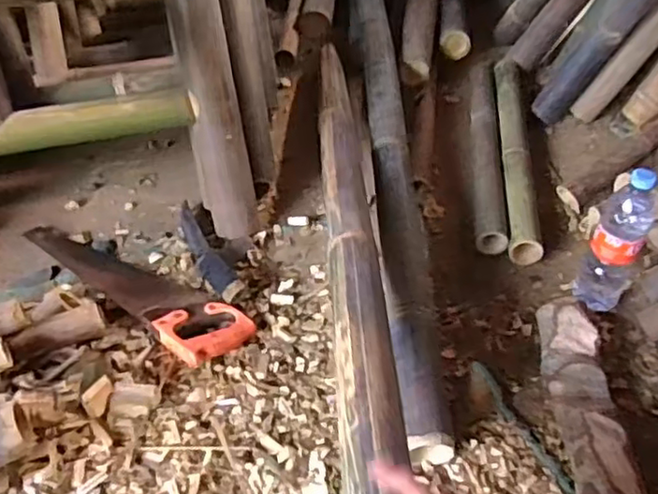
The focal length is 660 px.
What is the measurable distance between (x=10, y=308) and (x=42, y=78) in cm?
47.9

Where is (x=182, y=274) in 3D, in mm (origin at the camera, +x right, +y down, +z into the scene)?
(-241, 45, 1094)

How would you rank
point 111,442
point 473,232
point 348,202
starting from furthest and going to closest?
point 473,232, point 348,202, point 111,442

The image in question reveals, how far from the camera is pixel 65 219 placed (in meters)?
1.208

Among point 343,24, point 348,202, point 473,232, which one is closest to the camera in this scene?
point 348,202

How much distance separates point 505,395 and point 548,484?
0.135 m

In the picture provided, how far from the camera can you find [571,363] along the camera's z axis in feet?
2.737

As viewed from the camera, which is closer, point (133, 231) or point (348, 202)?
point (348, 202)

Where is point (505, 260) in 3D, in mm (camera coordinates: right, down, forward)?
(287, 21, 1055)

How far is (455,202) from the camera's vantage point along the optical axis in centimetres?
117.9

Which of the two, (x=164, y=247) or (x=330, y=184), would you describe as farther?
(x=164, y=247)

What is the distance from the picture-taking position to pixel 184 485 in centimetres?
79.7

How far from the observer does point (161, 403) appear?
2.909 ft

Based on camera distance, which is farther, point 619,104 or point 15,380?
point 619,104

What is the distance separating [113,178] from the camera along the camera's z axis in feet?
4.213

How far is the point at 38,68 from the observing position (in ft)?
3.826

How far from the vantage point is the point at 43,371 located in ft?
2.955

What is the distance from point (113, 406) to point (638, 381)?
2.312 feet

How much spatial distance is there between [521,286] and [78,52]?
0.913 m

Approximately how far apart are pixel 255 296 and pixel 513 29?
978 millimetres

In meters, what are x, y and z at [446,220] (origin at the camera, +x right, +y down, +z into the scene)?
(0.209, -0.046, 1.153)

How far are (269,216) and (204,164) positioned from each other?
15.3 cm

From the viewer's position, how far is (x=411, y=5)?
60.63 inches
